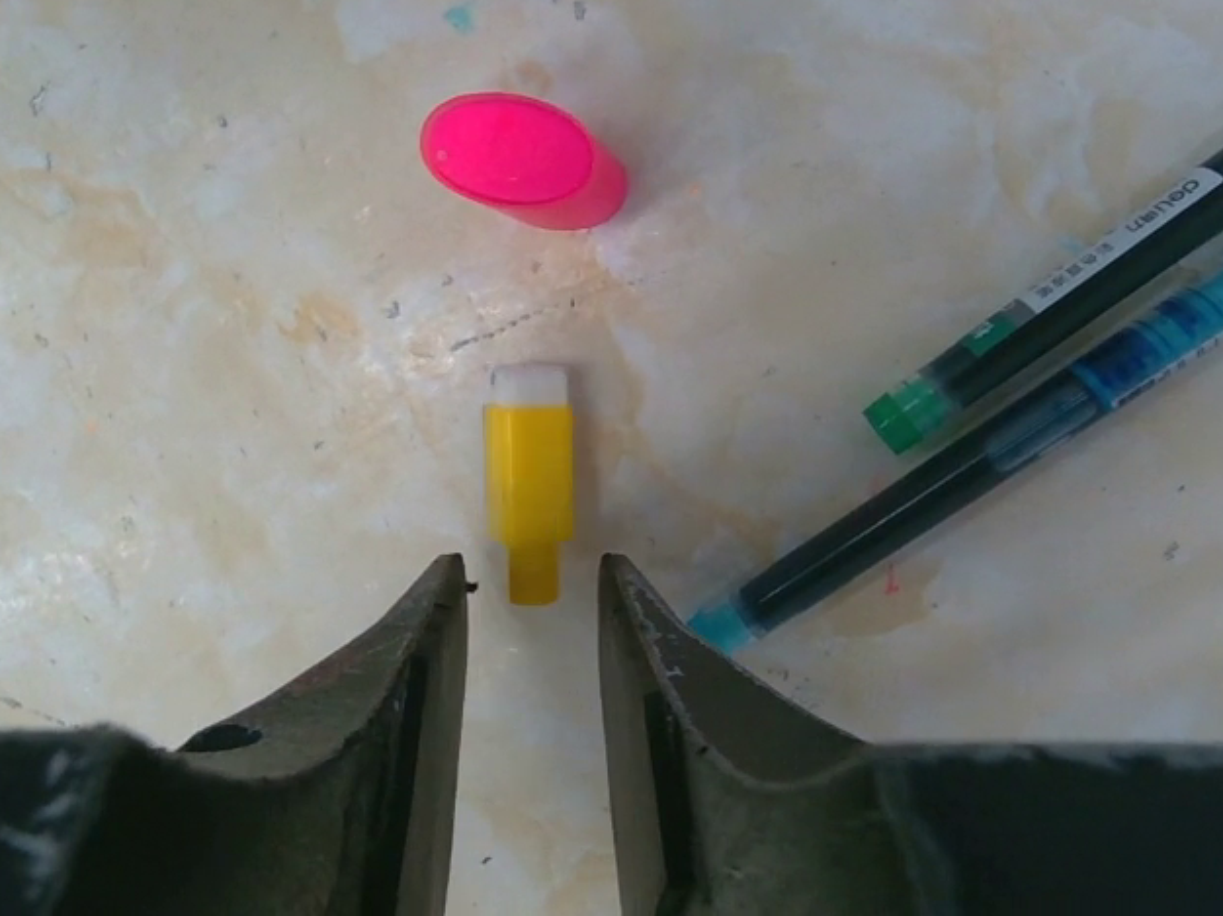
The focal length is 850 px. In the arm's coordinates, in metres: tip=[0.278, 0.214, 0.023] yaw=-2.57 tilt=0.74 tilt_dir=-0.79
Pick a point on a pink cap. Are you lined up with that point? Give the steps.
Pink cap: pixel (506, 149)
Spot straight below the gripper: (537, 566)
Error right in the image: about 0.000 m
Error up in the image: about 0.067 m
Image right, in the arm's axes = (cos(yaw), sin(yaw)) = (cos(-2.57), sin(-2.57)) = (-0.841, -0.541)
Image up, in the arm's axes = (-sin(yaw), cos(yaw)) = (0.541, -0.841)
Move = error right * image right + error up * image up = 0.000 * (-0.841, -0.541) + 0.067 * (0.541, -0.841) = (0.036, -0.056) m
Goal = tip + move = (0.278, 0.214) + (0.036, -0.056) = (0.314, 0.158) m
Length of the move = sqrt(0.036^2 + (-0.056)^2) = 0.067 m
Lined up (within 0.02 m)? 0.067 >= 0.02, so no
